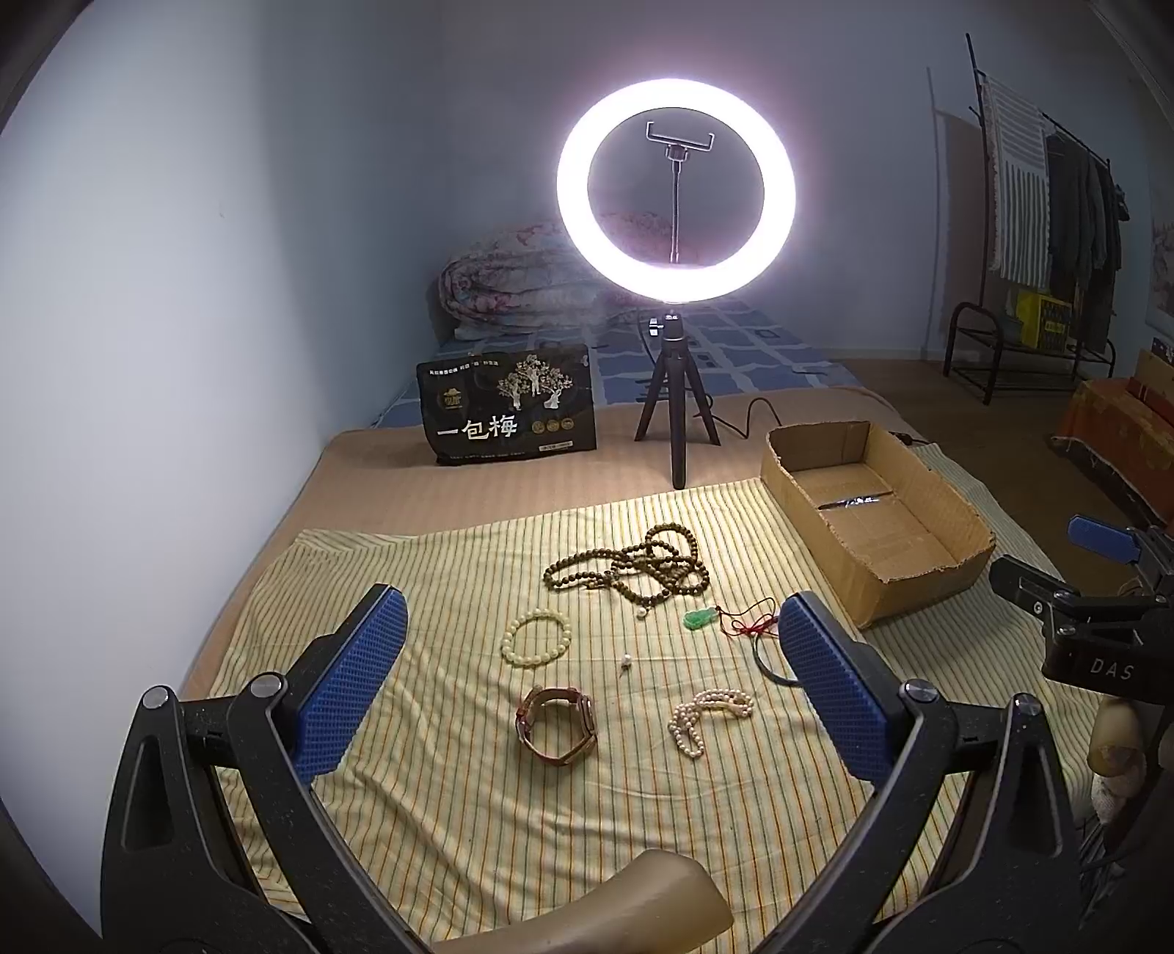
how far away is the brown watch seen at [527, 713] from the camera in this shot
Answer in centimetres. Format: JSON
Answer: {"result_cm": 28.5}
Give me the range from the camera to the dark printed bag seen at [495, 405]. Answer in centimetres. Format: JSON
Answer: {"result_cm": 59.6}
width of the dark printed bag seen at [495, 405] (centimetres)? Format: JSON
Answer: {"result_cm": 14.6}
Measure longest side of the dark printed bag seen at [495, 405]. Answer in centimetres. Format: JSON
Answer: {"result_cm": 23.2}
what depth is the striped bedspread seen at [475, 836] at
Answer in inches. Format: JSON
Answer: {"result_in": 8.4}
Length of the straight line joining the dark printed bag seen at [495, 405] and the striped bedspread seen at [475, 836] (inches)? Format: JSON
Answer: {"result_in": 19.7}
